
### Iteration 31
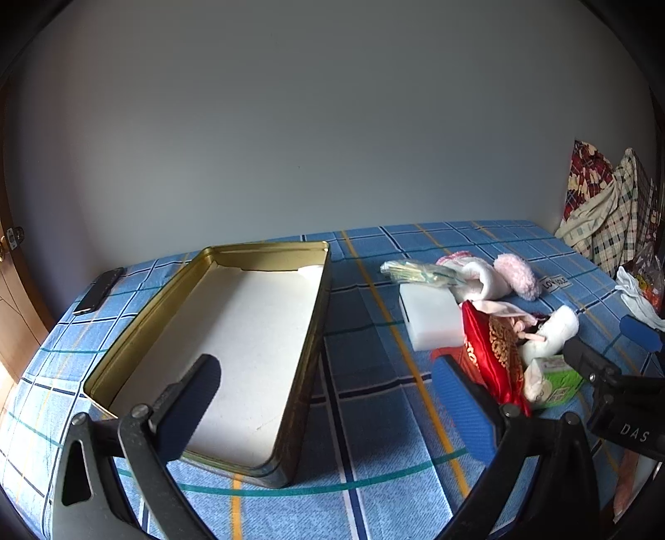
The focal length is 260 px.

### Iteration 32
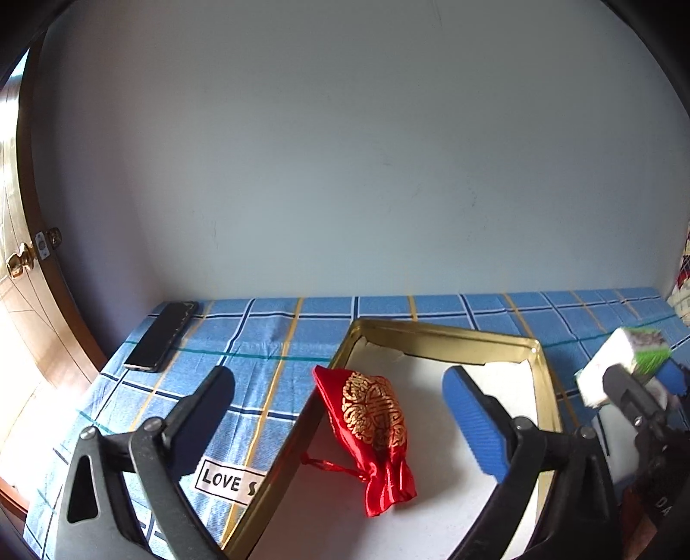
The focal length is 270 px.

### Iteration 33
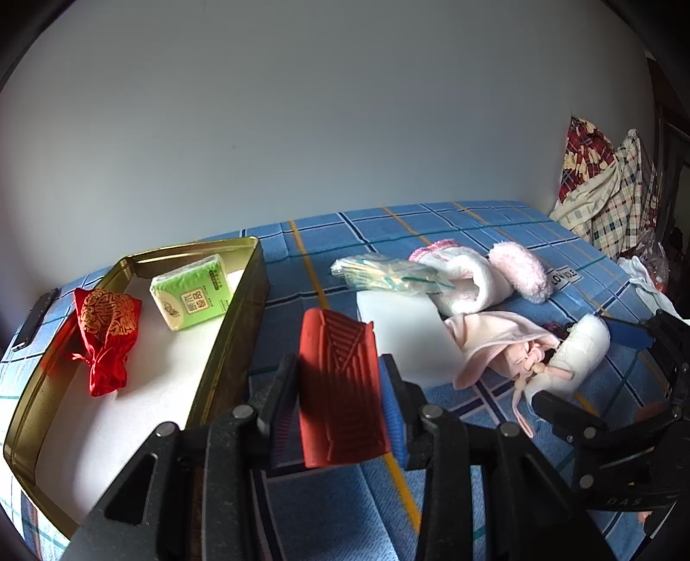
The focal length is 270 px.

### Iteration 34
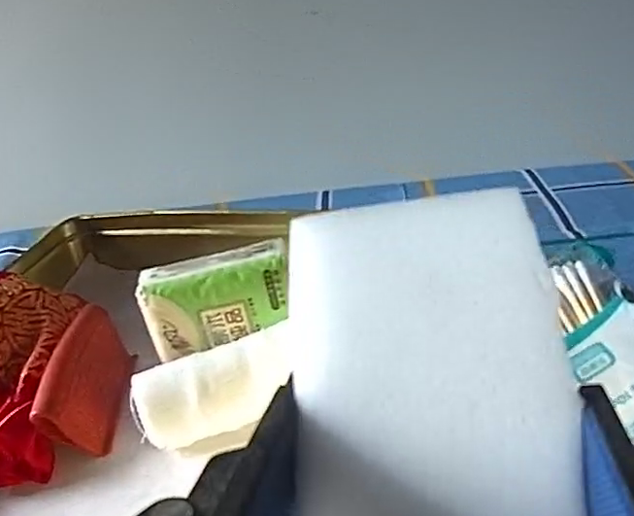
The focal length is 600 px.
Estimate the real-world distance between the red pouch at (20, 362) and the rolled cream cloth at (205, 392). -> 100 millimetres
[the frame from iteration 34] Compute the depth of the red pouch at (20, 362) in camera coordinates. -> 248 millimetres
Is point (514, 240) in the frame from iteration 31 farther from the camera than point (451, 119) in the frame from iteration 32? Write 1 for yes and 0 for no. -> 1
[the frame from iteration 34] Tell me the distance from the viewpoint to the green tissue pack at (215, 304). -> 249 millimetres
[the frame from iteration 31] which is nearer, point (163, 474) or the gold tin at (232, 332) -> point (163, 474)
